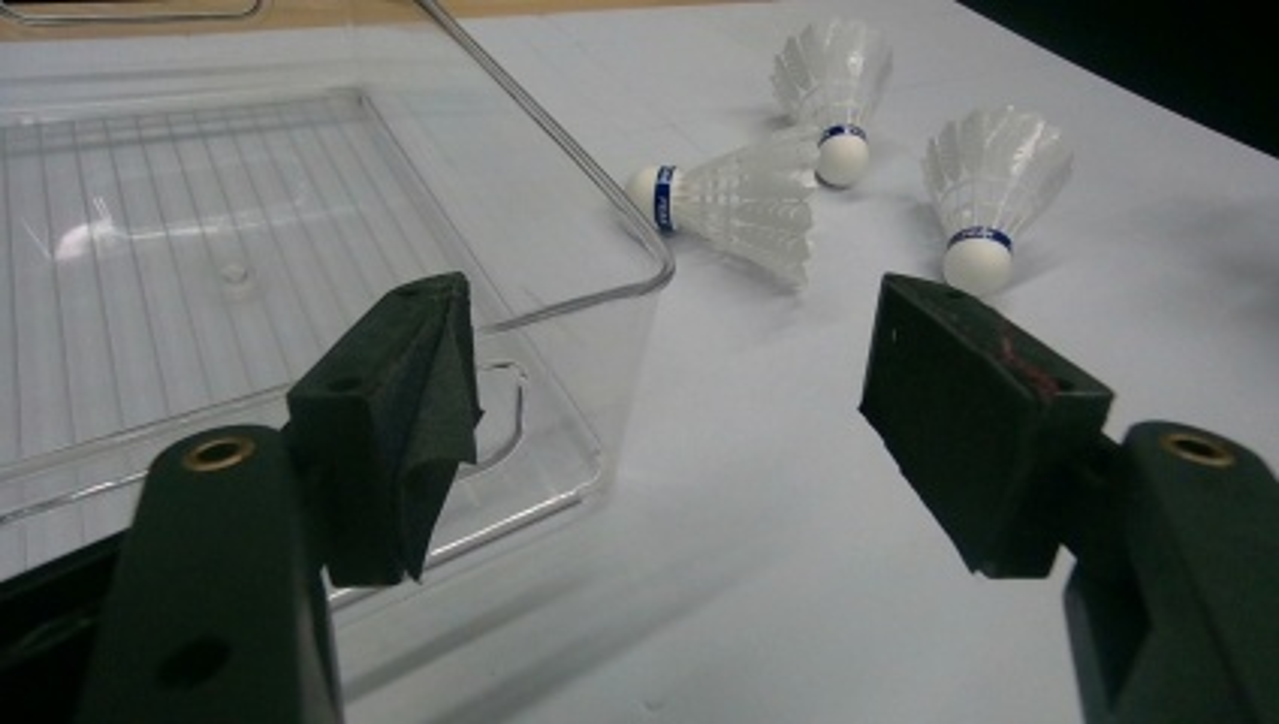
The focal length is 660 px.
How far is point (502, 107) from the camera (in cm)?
18.5
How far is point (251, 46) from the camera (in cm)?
33.3
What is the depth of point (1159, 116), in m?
0.471
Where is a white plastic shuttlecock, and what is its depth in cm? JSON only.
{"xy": [996, 158], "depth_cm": 27.7}
